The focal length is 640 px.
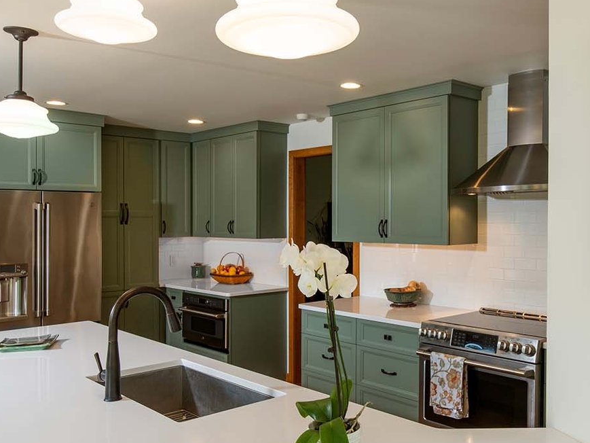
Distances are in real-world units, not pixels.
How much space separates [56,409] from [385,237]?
8.18 feet

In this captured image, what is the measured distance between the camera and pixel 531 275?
3.64 m

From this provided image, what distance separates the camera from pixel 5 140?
4.87m

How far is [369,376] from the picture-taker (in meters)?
3.92

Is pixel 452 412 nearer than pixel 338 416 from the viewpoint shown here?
No

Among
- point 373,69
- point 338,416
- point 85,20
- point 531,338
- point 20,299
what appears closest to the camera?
point 338,416

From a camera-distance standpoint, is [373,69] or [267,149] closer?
[373,69]

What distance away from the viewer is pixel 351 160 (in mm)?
4442

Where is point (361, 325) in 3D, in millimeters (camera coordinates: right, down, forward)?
(431, 666, 3993)

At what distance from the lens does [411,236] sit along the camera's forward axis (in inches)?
156

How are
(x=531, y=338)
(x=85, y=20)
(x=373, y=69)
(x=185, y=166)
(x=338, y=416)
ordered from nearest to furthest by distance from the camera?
1. (x=338, y=416)
2. (x=85, y=20)
3. (x=531, y=338)
4. (x=373, y=69)
5. (x=185, y=166)

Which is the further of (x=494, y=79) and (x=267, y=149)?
(x=267, y=149)

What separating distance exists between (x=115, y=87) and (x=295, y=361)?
2.59 metres

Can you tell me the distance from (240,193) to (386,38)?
2.82m

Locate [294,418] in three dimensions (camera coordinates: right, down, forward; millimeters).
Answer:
(3, 598, 1902)

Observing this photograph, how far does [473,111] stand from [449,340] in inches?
58.4

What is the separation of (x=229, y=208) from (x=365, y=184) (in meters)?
1.73

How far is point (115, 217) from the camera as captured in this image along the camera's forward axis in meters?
5.72

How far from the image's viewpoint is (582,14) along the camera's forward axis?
1636 mm

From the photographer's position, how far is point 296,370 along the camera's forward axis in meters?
5.40

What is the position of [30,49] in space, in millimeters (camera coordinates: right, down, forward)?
(-1258, -817, 3373)

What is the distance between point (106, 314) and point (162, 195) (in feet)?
3.82

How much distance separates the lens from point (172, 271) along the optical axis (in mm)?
6208
